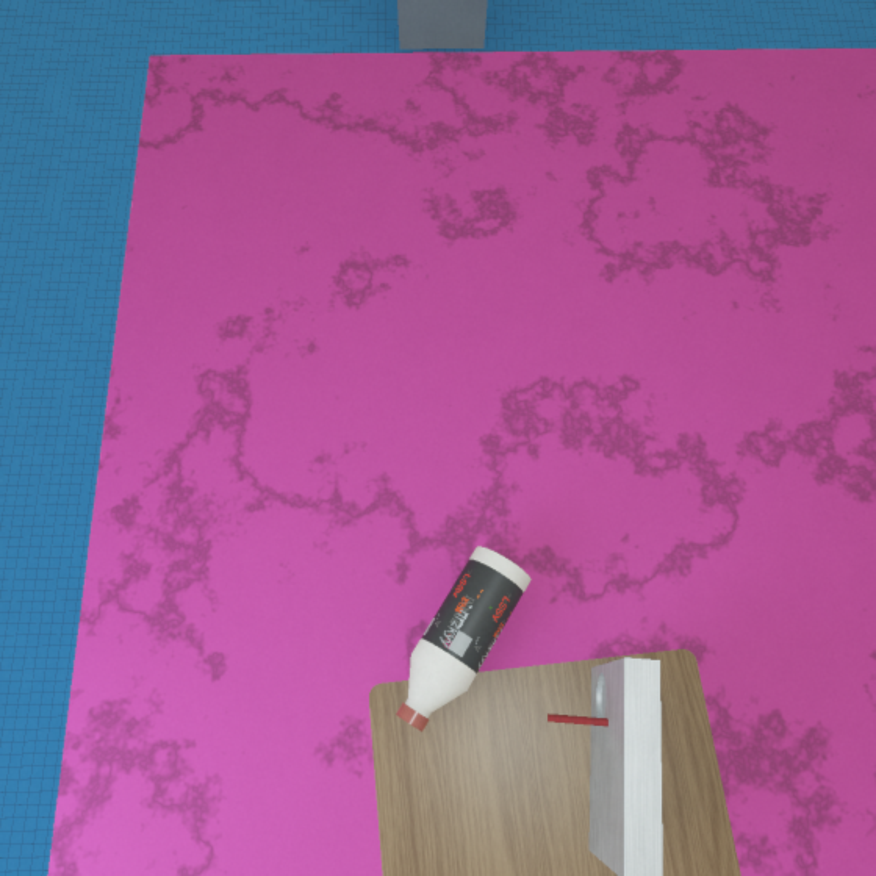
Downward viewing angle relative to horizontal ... 71°
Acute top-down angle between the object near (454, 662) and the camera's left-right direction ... 58°
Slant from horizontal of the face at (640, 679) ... 0°
